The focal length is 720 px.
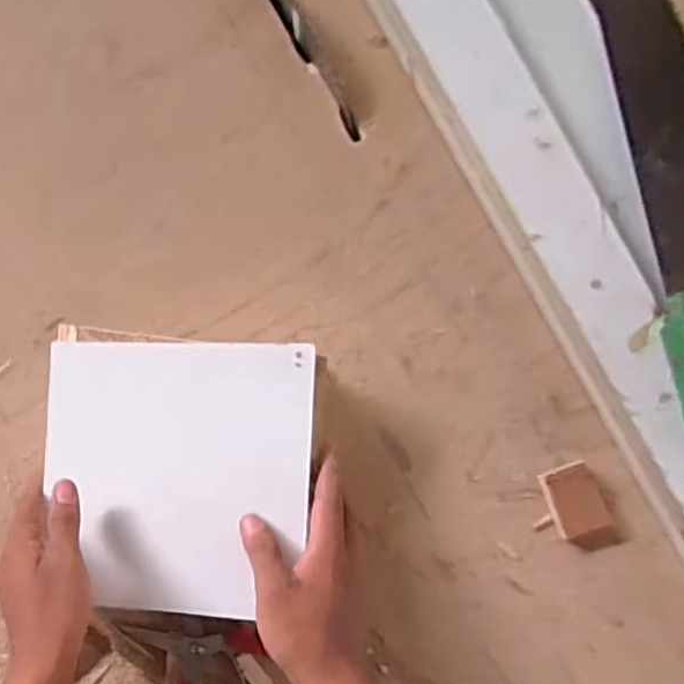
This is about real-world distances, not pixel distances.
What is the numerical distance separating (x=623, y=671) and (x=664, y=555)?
95 mm

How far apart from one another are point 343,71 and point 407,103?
55mm

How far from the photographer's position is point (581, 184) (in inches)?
24.29

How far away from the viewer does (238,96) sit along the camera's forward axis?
624mm

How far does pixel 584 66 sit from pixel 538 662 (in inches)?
17.21

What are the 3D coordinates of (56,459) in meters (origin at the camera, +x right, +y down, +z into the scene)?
(-0.208, 0.083, 0.492)

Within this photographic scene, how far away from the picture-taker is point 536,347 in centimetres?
62.9

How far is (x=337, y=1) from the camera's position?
2.129ft

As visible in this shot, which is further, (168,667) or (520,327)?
(520,327)

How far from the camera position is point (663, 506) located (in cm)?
59.7

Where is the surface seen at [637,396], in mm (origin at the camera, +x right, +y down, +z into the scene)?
(198, 52, 596)

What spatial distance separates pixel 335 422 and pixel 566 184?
22.5cm

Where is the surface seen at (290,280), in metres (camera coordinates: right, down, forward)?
(-0.048, -0.042, 0.614)

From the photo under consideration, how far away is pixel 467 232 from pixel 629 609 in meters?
0.316

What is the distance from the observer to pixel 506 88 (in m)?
0.606

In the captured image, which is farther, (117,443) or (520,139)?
(520,139)

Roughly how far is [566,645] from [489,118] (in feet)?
1.286

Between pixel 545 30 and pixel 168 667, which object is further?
pixel 545 30

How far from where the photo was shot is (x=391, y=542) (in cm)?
58.7

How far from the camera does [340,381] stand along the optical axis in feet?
1.981

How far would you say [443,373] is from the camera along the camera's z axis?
61.2 cm
